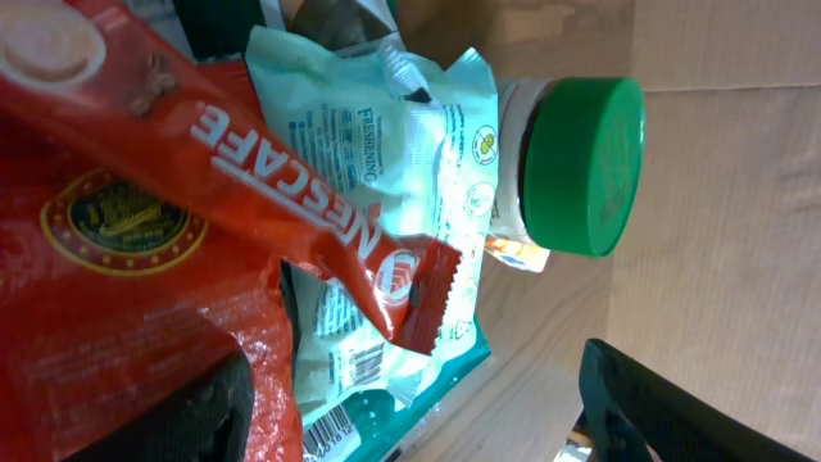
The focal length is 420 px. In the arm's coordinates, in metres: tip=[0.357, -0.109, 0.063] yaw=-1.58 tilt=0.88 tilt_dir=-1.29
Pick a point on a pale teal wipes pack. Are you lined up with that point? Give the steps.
Pale teal wipes pack: at (386, 119)
Where the gripper would land if lowered vertically: (284, 321)
Offset right in the picture ≈ 0.022 m
Offset up in the picture ≈ 0.060 m
Picture right, in the arm's axes = (cos(yaw), sin(yaw)) = (cos(-1.58), sin(-1.58)) = (-0.009, -1.000)
Picture up, in the arm's axes = (-sin(yaw), cos(yaw)) = (1.000, -0.009)
Move = offset right × picture right + offset up × picture up = 0.022 × (-0.009, -1.000) + 0.060 × (1.000, -0.009) = (0.060, -0.023) m
Goal = tip + move = (0.357, -0.109) + (0.060, -0.023) = (0.417, -0.132) m
Length of the move = √(0.060² + (-0.023)²) = 0.064 m
Lined up (within 0.02 m)? 0.064 ≥ 0.02, so no
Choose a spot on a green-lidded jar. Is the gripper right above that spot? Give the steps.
Green-lidded jar: at (571, 123)
Where the gripper would land if lowered vertically: (284, 321)
Offset right in the picture ≈ 0.077 m
Offset up in the picture ≈ 0.060 m
Picture right, in the arm's axes = (cos(yaw), sin(yaw)) = (cos(-1.58), sin(-1.58)) = (-0.009, -1.000)
Picture up, in the arm's axes = (-sin(yaw), cos(yaw)) = (1.000, -0.009)
Move = offset right × picture right + offset up × picture up = 0.077 × (-0.009, -1.000) + 0.060 × (1.000, -0.009) = (0.059, -0.078) m
Goal = tip + move = (0.357, -0.109) + (0.059, -0.078) = (0.416, -0.187) m
Length of the move = √(0.059² + (-0.078)²) = 0.098 m
Lined up (within 0.02 m)? 0.098 ≥ 0.02, so no
